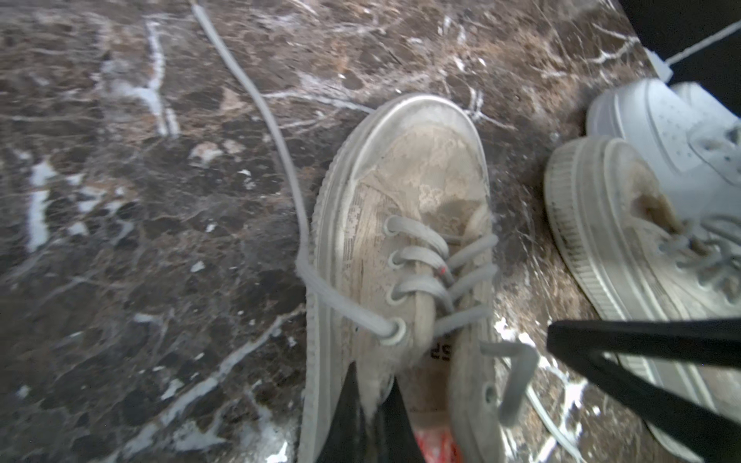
With respect to the fingers, the shoe at (647, 272) is located on the right.
The camera is separated from the shoe at (647, 272) by 18.2 centimeters.
